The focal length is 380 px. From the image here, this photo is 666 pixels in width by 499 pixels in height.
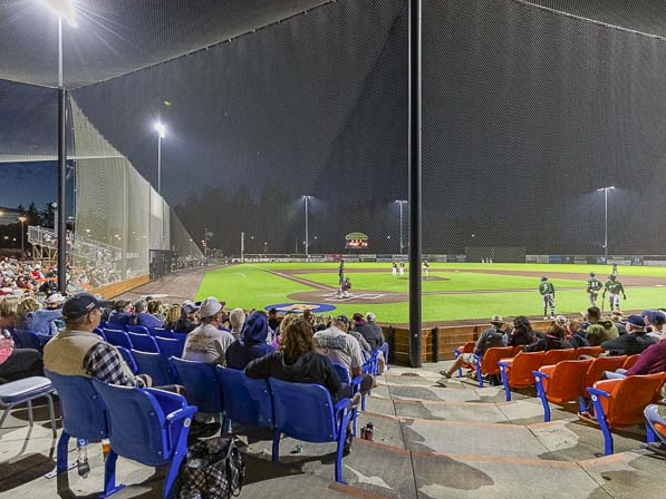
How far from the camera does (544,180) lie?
766 inches

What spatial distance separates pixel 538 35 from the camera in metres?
11.5

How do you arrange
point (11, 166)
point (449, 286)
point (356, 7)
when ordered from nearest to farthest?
point (356, 7) → point (449, 286) → point (11, 166)

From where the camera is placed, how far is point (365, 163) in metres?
14.4

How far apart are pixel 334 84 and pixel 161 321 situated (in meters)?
10.1

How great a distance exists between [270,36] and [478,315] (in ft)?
35.2

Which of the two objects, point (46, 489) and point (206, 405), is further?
point (206, 405)

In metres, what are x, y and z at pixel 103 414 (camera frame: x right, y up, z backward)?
(-1.53, -1.10, -2.50)

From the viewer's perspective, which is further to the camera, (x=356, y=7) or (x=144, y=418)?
(x=356, y=7)

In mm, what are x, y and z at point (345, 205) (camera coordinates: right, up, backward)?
(516, 1929, -16545)

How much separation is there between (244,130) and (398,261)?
1756 centimetres

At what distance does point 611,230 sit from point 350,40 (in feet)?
78.0

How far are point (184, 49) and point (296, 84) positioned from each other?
166 inches

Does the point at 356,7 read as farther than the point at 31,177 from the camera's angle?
No

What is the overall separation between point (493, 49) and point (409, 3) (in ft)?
17.7

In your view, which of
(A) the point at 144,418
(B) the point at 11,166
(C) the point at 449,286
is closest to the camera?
(A) the point at 144,418

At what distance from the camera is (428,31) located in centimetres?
960

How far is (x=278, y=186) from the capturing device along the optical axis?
18128mm

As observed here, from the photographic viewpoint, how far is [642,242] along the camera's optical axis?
103 feet

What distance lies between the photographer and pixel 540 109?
15.9 meters

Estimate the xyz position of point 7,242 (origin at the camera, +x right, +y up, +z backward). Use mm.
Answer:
(-32953, 749, -37812)

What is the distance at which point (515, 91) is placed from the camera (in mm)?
14586

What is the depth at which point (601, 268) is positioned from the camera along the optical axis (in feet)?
130
